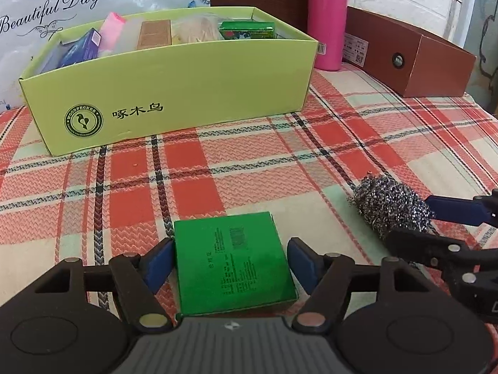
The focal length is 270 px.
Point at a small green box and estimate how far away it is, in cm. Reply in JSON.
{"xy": [232, 262], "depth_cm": 13.1}
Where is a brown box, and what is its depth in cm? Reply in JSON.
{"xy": [410, 59], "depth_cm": 30.5}
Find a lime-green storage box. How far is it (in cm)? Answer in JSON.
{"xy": [148, 92], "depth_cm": 21.2}
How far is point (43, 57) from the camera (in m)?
0.200
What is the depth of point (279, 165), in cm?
22.8
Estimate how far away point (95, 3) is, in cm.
26.9
